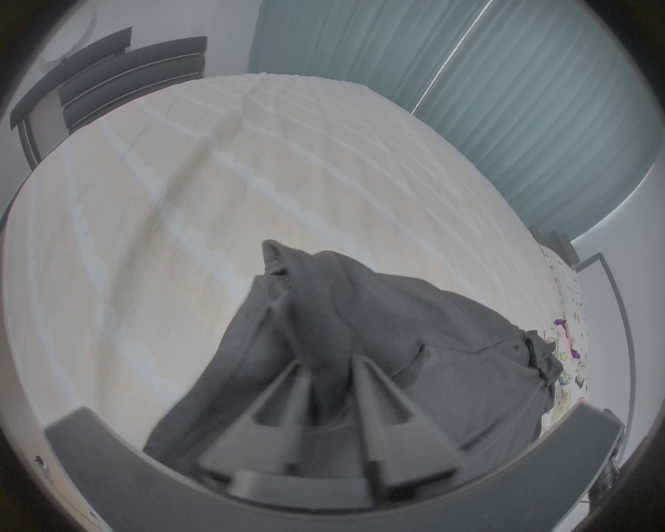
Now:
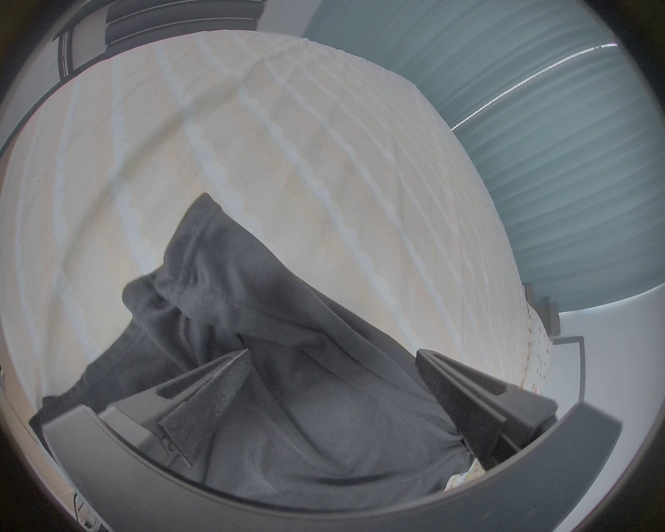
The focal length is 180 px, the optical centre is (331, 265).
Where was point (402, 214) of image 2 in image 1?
[414, 189]
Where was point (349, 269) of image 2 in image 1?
[400, 238]
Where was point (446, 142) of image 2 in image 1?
[414, 125]
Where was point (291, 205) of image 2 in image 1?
[337, 198]
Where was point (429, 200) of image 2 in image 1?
[427, 174]
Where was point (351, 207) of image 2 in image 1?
[378, 191]
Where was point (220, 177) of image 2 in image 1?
[269, 187]
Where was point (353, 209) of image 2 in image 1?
[380, 192]
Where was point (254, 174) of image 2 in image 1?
[295, 180]
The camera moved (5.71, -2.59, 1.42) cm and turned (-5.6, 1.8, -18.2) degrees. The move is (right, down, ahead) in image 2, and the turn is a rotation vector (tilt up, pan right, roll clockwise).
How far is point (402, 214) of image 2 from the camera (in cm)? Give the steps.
Match in image 1: (414, 189)
Lens distortion: too large to triangulate
Depth ≈ 22.2 cm
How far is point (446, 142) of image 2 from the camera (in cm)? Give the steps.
Match in image 1: (414, 125)
Lens distortion: too large to triangulate
Depth ≈ 49.5 cm
